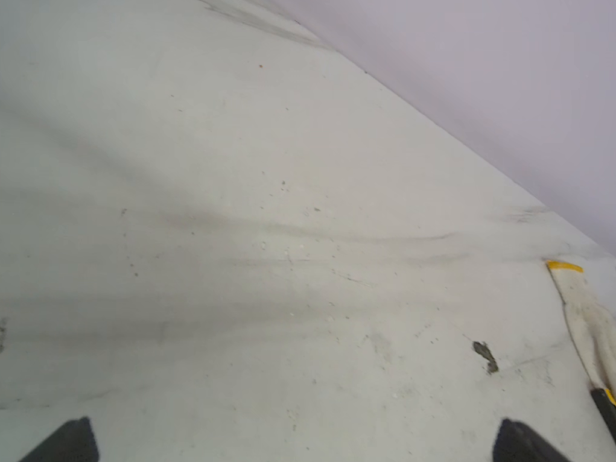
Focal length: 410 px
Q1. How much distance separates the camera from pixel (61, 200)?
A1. 235 mm.

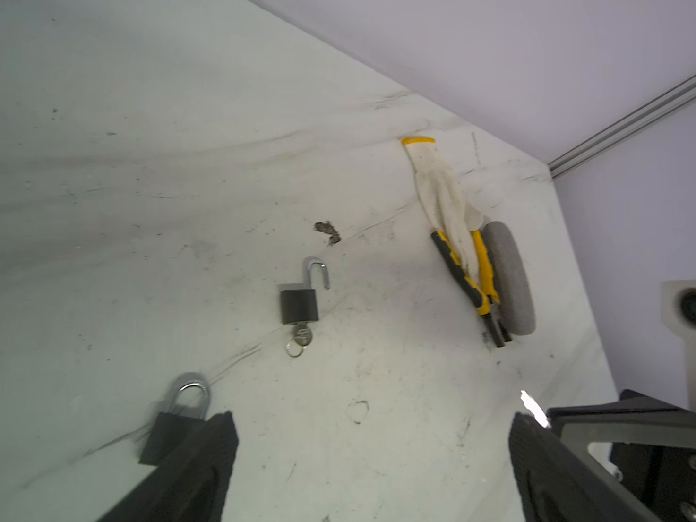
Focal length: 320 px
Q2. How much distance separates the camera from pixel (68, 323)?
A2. 227 mm.

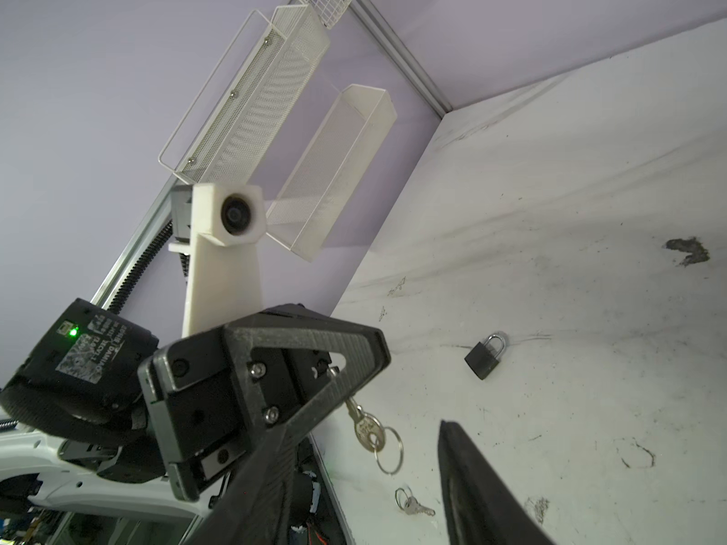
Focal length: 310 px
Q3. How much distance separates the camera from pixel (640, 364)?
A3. 258 mm.

